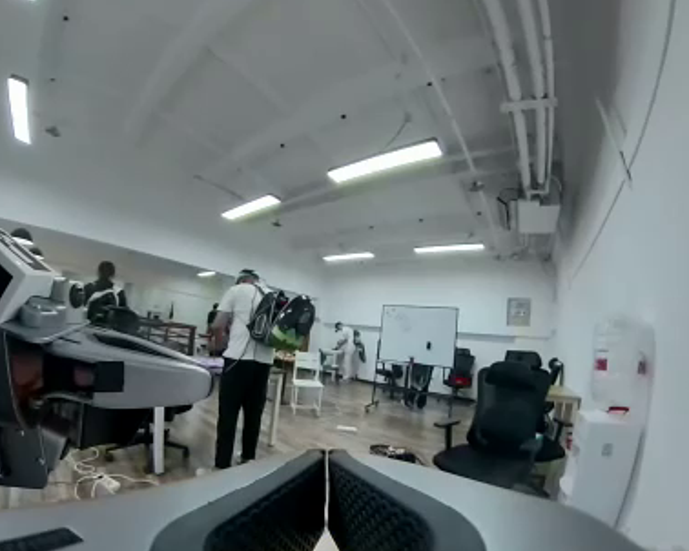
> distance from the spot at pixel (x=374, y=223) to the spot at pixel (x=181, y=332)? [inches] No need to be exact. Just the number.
168
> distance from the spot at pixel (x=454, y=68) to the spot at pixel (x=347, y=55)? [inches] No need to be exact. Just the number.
39
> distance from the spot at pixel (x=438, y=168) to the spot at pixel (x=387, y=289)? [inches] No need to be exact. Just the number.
119
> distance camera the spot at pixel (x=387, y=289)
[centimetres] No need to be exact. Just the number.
594
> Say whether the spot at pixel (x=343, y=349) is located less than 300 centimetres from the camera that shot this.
no
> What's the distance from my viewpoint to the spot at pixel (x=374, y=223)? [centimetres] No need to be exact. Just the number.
518
